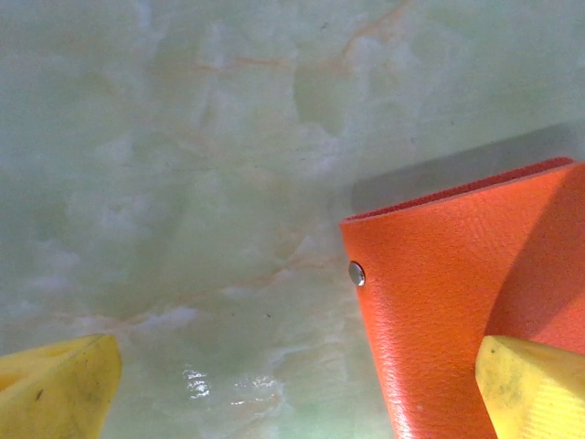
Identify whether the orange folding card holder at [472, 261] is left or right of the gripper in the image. right
